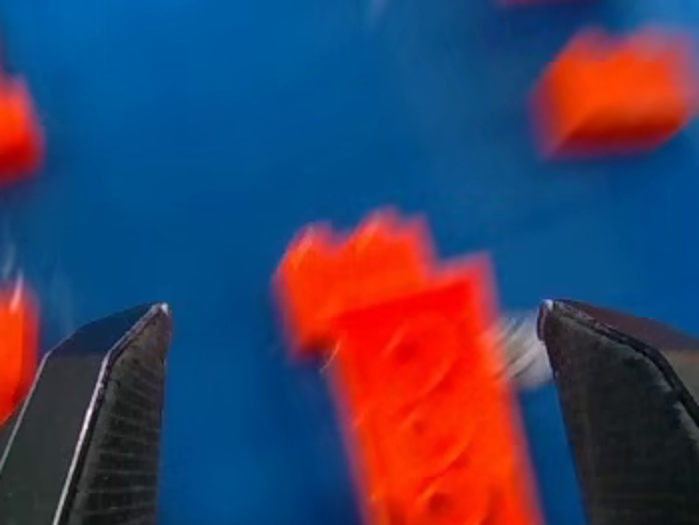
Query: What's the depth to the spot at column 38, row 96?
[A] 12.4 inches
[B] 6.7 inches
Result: B
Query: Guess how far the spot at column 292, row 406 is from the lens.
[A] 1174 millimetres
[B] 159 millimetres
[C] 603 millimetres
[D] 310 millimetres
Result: B
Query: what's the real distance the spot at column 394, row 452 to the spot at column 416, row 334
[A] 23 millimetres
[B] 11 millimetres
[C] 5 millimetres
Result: A
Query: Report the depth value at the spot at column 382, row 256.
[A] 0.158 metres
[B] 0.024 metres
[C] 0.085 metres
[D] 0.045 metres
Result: A
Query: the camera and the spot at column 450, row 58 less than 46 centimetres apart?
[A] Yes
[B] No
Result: A
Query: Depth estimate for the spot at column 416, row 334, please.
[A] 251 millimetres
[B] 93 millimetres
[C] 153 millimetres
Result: C
